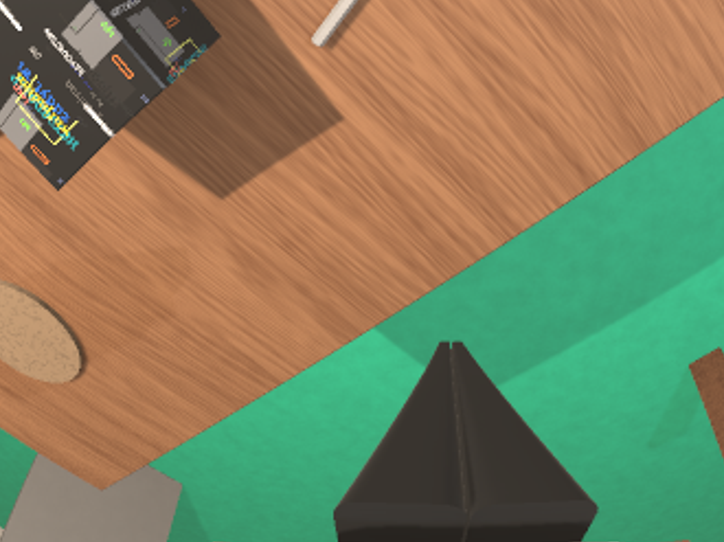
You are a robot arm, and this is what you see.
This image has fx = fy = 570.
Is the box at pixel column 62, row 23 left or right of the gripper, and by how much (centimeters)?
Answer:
The arm's lateral step to align the jaws with the box at pixel column 62, row 23 is 12.0 centimeters left.
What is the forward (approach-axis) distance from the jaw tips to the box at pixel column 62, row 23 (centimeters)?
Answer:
Along the tool axis, the box at pixel column 62, row 23 sits beyond the tool tip by 6.1 centimeters.
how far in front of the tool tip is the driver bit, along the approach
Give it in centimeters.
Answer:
The remaining forward travel before the fingers are even with the driver bit is 11.4 centimeters.
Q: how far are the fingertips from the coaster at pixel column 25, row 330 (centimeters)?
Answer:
Measured from the fingertips, the coaster is 32.0 centimeters away.
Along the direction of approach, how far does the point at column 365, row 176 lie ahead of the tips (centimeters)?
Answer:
Moving straight along its axis, the tool tip reaches the level of the point at column 365, row 176 after 12.3 centimeters.
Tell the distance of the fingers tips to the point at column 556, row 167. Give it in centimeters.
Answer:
Distance from the fingertips to the point at column 556, row 167: 13.3 centimeters.
